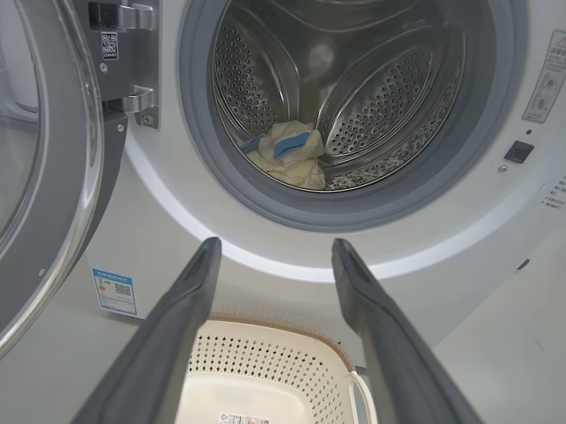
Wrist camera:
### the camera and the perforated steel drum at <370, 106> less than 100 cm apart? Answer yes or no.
yes

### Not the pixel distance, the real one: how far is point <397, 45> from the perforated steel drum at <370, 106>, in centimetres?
11.7 cm

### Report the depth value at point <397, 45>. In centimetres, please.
52.4 cm

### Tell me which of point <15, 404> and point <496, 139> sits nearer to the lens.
point <496, 139>

